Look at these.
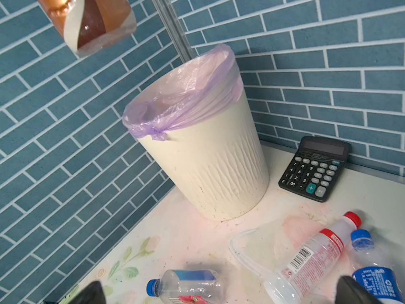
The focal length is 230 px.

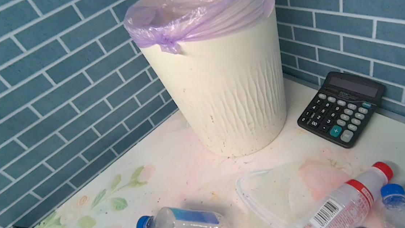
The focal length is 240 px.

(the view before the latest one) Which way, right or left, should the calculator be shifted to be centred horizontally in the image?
Left.
